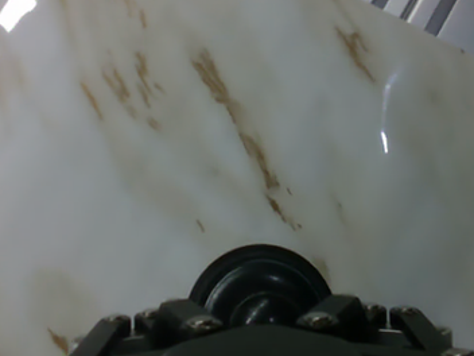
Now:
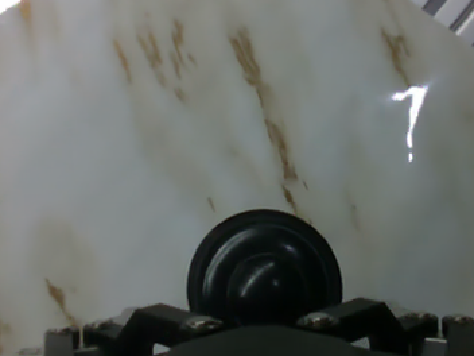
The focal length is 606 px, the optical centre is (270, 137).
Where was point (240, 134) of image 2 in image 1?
[218, 152]
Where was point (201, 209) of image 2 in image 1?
[191, 233]
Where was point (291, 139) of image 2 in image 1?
[268, 149]
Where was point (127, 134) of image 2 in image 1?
[108, 171]
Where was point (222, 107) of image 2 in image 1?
[196, 129]
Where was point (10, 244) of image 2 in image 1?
[10, 299]
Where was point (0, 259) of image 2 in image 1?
[3, 315]
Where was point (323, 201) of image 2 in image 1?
[309, 203]
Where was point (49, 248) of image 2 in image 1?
[49, 296]
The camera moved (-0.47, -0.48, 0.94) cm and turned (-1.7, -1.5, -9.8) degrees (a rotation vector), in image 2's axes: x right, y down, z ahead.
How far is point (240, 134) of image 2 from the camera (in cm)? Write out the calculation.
Match in image 1: (218, 152)
Lens distortion: small
Without the rotation = (218, 152) rotated by (1.7, 1.5, 9.8) degrees = (234, 126)
Disparity in y = 126 - 134 = -8 px, too small to triangulate
Estimated depth: about 37.2 cm
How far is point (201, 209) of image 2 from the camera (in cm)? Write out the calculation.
Match in image 1: (191, 233)
Lens distortion: small
Without the rotation = (191, 233) rotated by (1.7, 1.5, 9.8) degrees = (194, 201)
Disparity in y = 201 - 209 = -8 px, too small to triangulate
Estimated depth: about 36.2 cm
